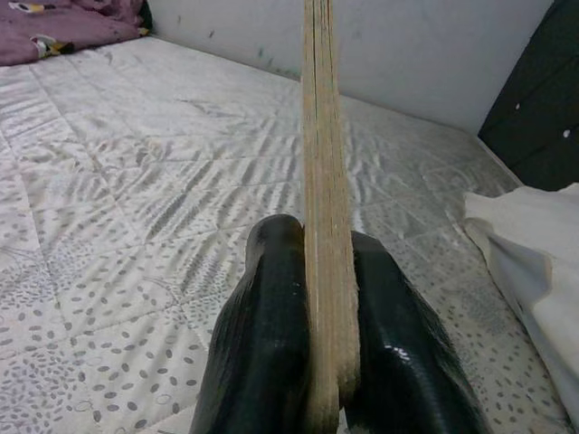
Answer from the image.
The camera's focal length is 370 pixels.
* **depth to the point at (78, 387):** 0.295 m
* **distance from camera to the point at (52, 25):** 1.019 m
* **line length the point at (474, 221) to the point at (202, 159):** 0.507 m
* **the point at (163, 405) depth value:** 0.299 m
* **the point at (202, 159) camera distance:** 0.663 m
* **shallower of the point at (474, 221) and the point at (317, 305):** the point at (317, 305)
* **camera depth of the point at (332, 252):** 0.066 m
